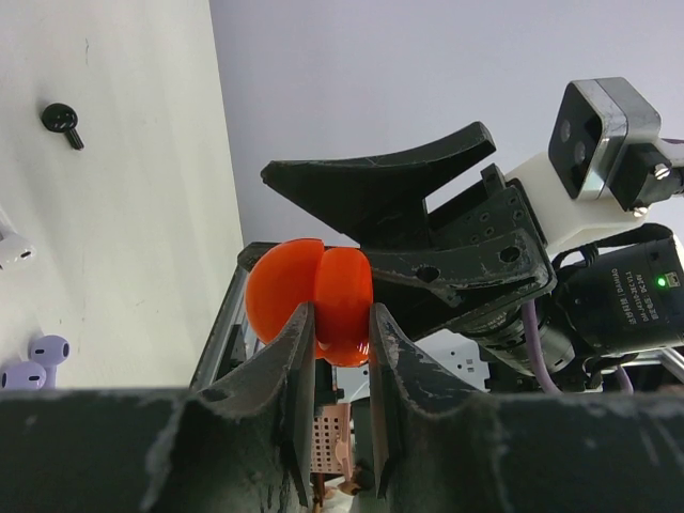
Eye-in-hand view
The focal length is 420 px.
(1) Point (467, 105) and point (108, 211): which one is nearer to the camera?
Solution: point (108, 211)
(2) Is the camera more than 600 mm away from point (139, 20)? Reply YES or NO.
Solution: NO
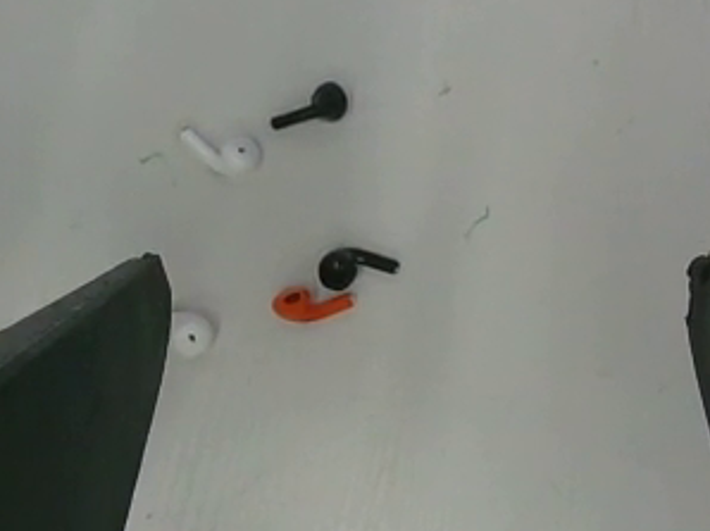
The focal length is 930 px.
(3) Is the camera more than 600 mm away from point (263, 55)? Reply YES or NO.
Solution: NO
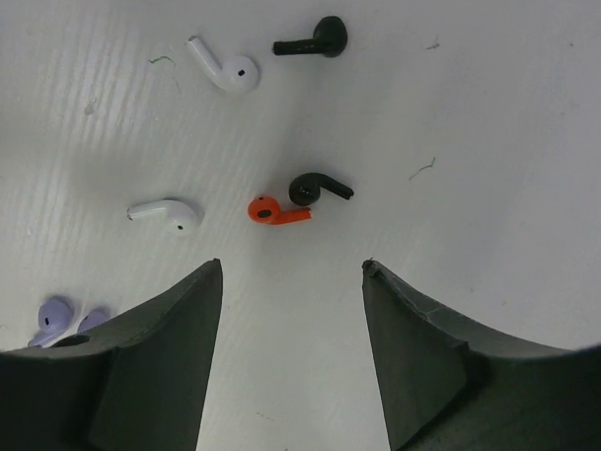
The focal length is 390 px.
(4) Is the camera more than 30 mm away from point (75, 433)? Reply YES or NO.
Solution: YES
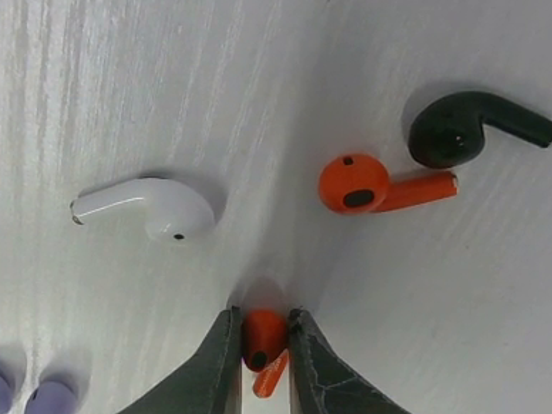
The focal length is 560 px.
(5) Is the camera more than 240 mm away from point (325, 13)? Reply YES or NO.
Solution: NO
